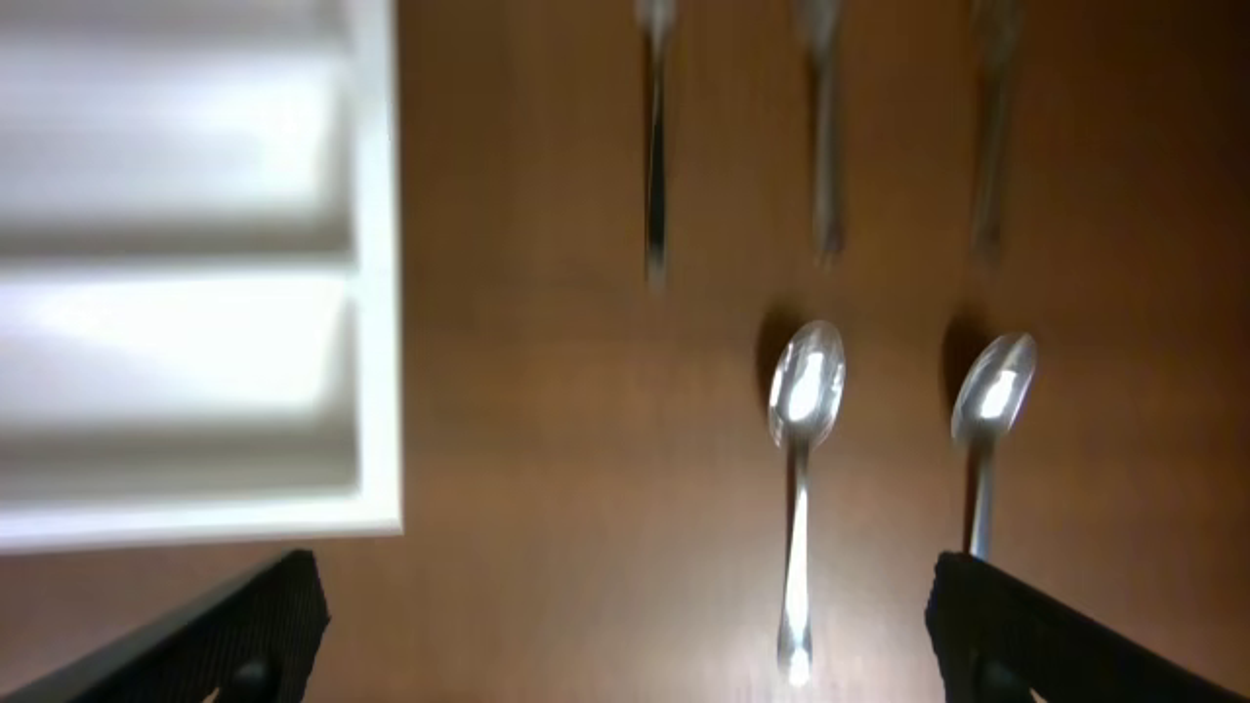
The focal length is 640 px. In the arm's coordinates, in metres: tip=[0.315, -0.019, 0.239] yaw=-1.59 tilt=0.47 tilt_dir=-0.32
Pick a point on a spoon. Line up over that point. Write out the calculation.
Spoon: at (805, 399)
Spot straight below the gripper: (553, 421)
Offset right in the image ≈ 0.136 m
Offset up in the image ≈ 0.013 m
Image right, in the arm's axes = (cos(yaw), sin(yaw)) = (cos(-1.59), sin(-1.59)) = (-0.019, -1.000)
Image up, in the arm's axes = (-sin(yaw), cos(yaw)) = (1.000, -0.019)
Move = offset right × image right + offset up × image up = 0.136 × (-0.019, -1.000) + 0.013 × (1.000, -0.019) = (0.010, -0.136) m
Target = tip + move = (0.315, -0.019) + (0.010, -0.136) = (0.325, -0.155) m
Distance to move = √(0.010² + (-0.136)²) = 0.136 m
Lined up before moving (within 0.02 m)? 0.136 ≥ 0.02, so no
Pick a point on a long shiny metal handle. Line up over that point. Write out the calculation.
Long shiny metal handle: at (827, 198)
Spot straight below the gripper: (553, 421)
Offset right in the image ≈ 0.157 m
Offset up in the image ≈ 0.128 m
Image right, in the arm's axes = (cos(yaw), sin(yaw)) = (cos(-1.59), sin(-1.59)) = (-0.019, -1.000)
Image up, in the arm's axes = (-sin(yaw), cos(yaw)) = (1.000, -0.019)
Move = offset right × image right + offset up × image up = 0.157 × (-0.019, -1.000) + 0.128 × (1.000, -0.019) = (0.125, -0.159) m
Target = tip + move = (0.315, -0.019) + (0.125, -0.159) = (0.440, -0.178) m
Distance to move = √(0.125² + (-0.159)²) = 0.202 m
Lined up before moving (within 0.02 m)? 0.202 ≥ 0.02, so no
